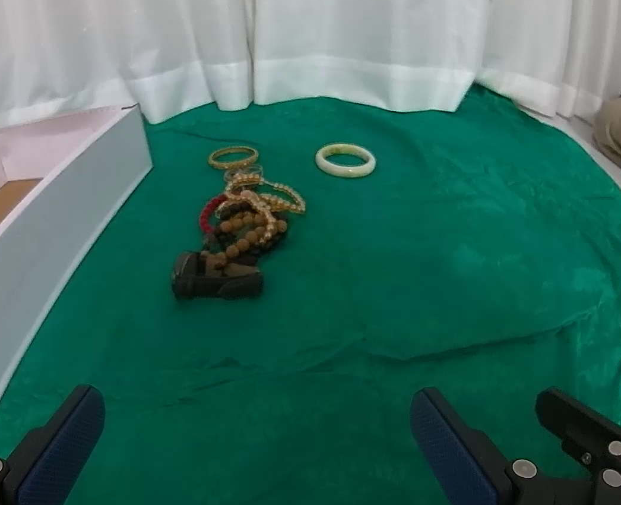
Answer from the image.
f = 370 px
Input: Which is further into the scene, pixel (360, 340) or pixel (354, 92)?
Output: pixel (354, 92)
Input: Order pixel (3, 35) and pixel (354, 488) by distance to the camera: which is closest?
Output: pixel (354, 488)
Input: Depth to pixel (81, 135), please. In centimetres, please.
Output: 41.7
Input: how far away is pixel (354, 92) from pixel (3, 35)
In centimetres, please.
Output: 73.4
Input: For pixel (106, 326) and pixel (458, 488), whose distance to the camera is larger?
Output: pixel (106, 326)
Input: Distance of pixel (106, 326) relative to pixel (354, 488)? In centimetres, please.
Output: 24.6
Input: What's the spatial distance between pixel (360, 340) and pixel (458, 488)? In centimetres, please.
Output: 22.6
